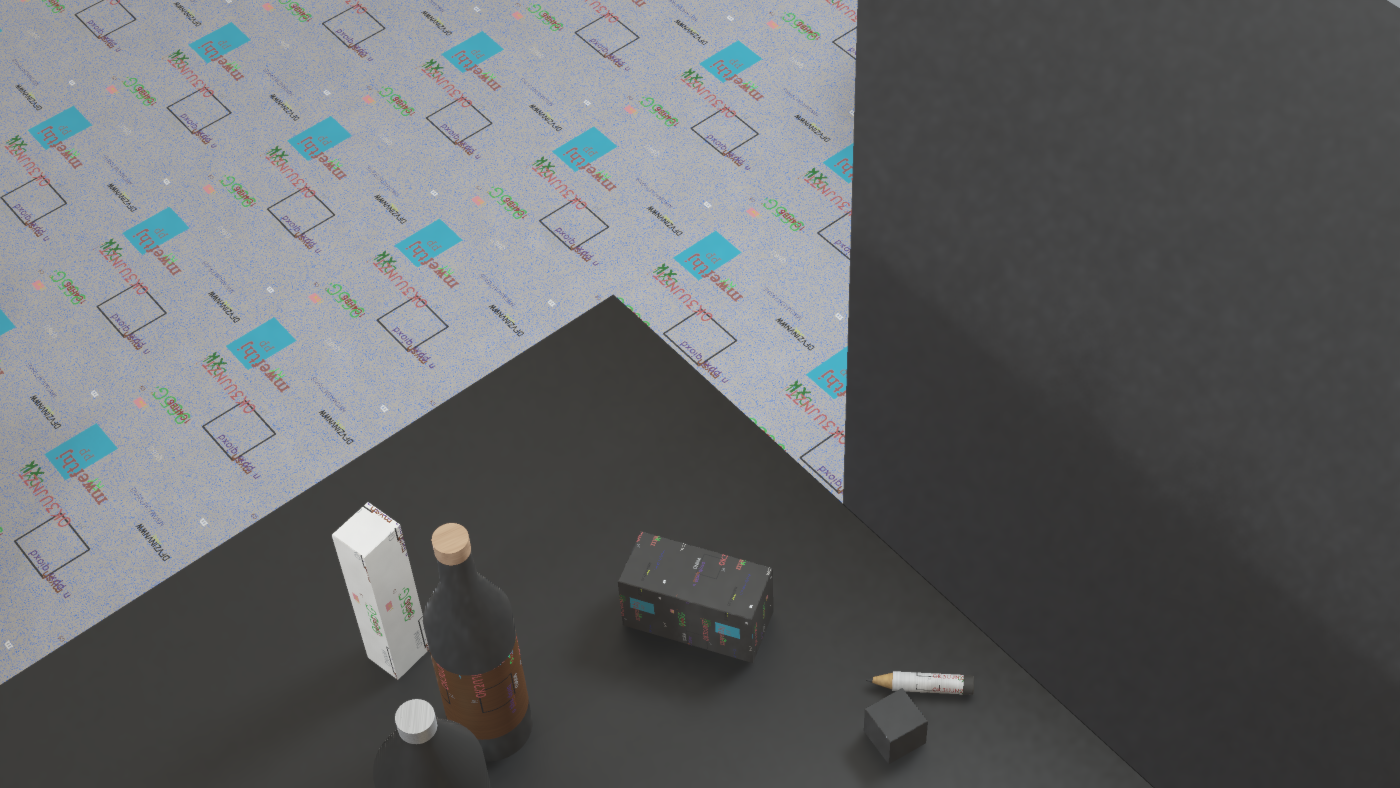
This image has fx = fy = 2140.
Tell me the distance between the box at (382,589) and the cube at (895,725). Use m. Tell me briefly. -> 0.47 m
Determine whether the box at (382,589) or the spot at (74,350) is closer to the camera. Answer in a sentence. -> The box at (382,589) is the nearer one.
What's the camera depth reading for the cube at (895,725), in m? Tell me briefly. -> 1.91 m from the camera.
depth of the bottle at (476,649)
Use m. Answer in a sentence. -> The bottle at (476,649) sits about 1.80 m away.
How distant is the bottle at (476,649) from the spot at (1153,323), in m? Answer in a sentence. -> The distance is about 0.80 m.
